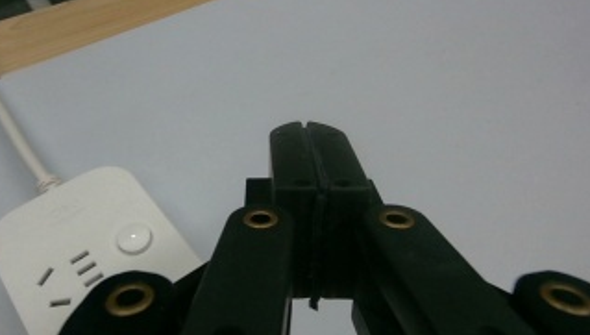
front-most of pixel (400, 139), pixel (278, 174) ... pixel (278, 174)
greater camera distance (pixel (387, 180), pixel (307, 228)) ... pixel (387, 180)
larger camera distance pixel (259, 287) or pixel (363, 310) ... pixel (363, 310)
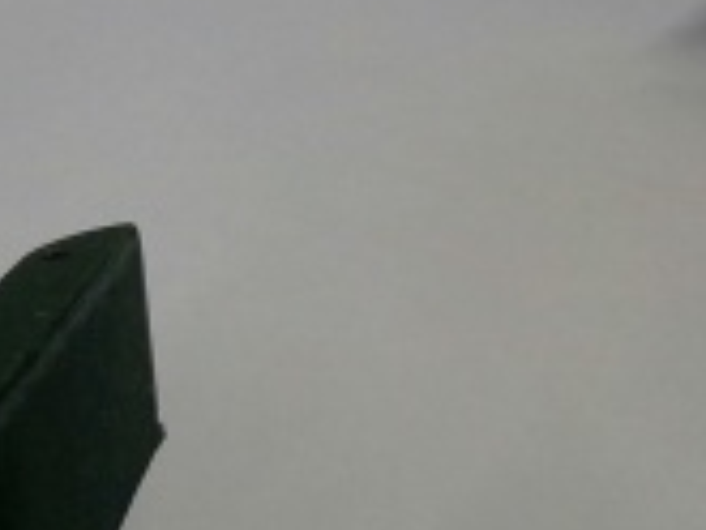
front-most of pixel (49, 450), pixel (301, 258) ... pixel (49, 450)
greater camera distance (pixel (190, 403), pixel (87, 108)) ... pixel (87, 108)
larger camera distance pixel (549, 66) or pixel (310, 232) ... pixel (549, 66)
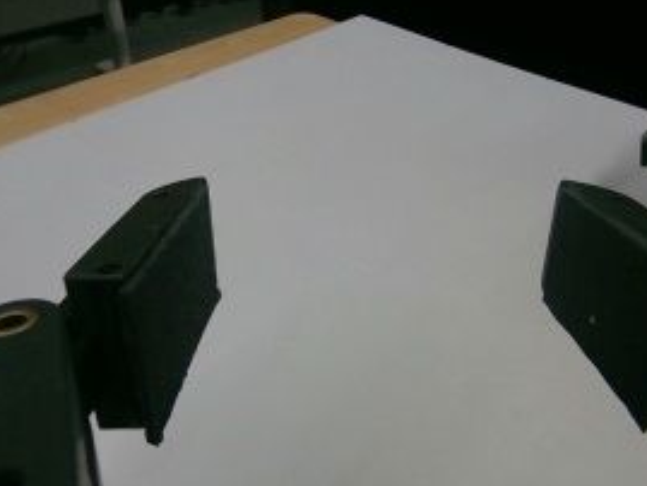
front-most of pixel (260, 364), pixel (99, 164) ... pixel (260, 364)
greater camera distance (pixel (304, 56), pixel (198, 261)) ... pixel (304, 56)
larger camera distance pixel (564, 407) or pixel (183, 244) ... pixel (564, 407)
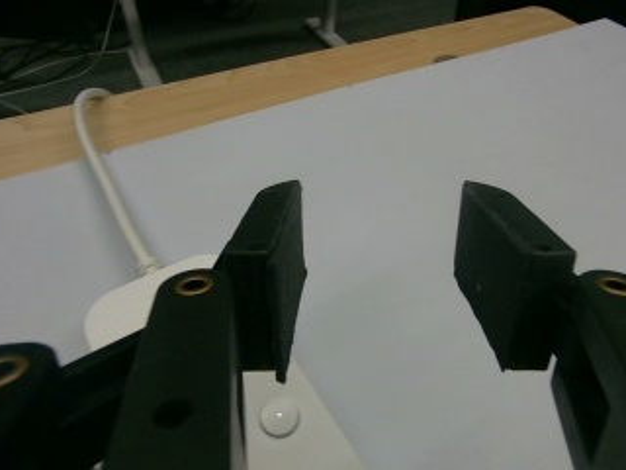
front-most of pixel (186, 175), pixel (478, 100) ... pixel (186, 175)
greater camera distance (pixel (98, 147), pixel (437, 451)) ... pixel (98, 147)
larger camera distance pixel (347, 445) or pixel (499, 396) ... pixel (499, 396)
